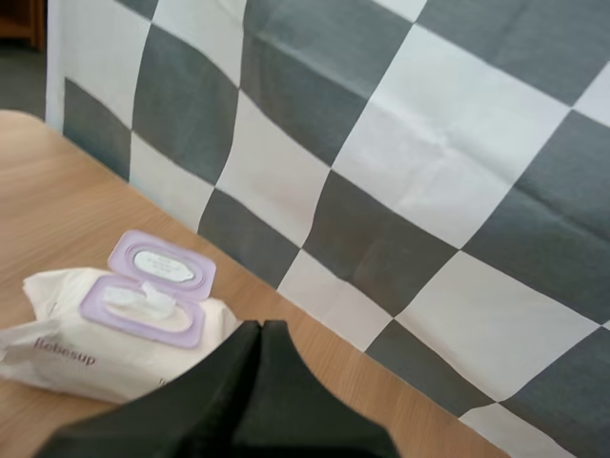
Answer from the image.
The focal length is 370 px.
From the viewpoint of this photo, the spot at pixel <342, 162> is 39 centimeters away.
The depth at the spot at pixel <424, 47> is 33 centimeters.
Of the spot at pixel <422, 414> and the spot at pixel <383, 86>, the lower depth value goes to the spot at pixel <383, 86>.
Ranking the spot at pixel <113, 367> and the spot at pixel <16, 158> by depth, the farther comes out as the spot at pixel <16, 158>.
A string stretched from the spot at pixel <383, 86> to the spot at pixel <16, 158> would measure 53 centimeters.
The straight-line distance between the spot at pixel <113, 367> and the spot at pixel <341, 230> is 27 centimeters.
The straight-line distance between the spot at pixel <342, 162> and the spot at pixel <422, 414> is 36 centimeters.
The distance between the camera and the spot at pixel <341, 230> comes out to 45 centimeters.
